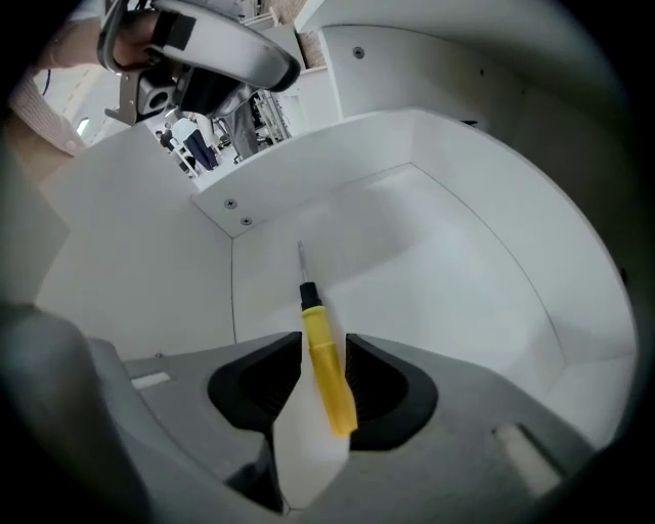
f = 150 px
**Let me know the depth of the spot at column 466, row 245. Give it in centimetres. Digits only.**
11.7

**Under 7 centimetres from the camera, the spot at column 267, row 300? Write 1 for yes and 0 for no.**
0

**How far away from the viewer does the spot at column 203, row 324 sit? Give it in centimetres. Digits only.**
11.2

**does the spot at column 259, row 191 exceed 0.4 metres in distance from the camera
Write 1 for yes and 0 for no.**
0

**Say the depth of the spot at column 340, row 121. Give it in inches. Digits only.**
5.2

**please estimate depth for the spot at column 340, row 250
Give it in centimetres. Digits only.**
15.2

